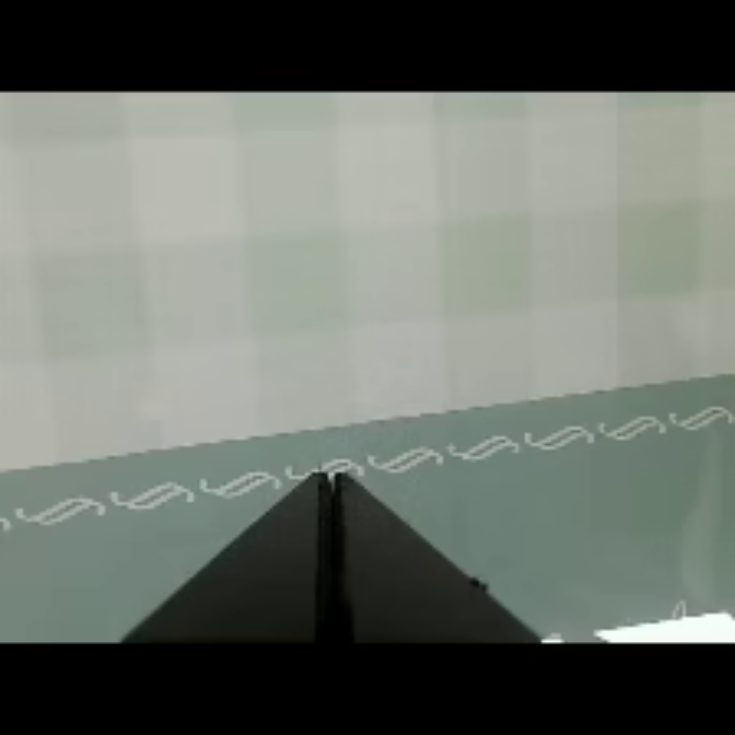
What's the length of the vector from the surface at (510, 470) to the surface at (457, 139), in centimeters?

14.1

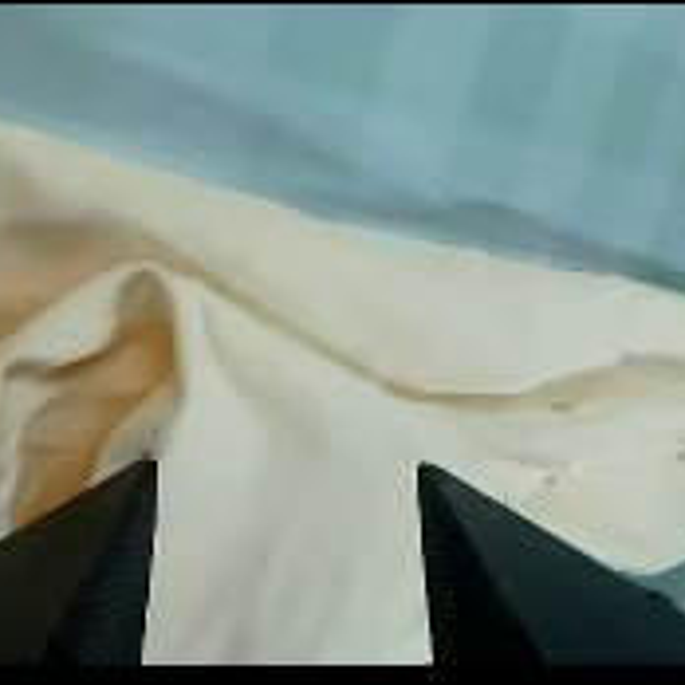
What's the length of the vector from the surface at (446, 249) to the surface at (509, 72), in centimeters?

5.5

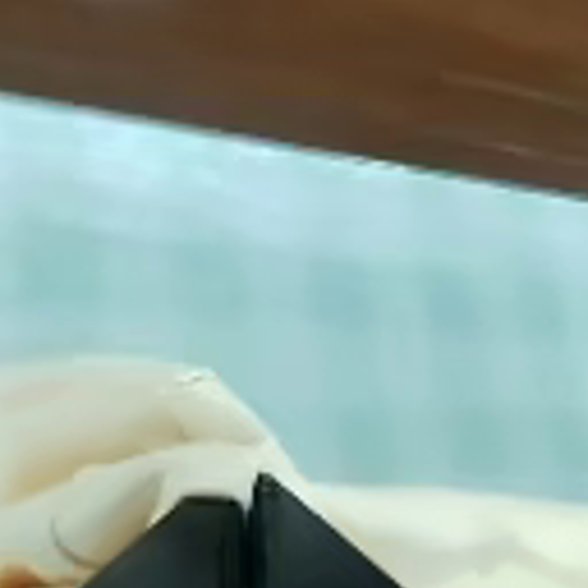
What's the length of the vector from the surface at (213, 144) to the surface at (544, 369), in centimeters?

23.3

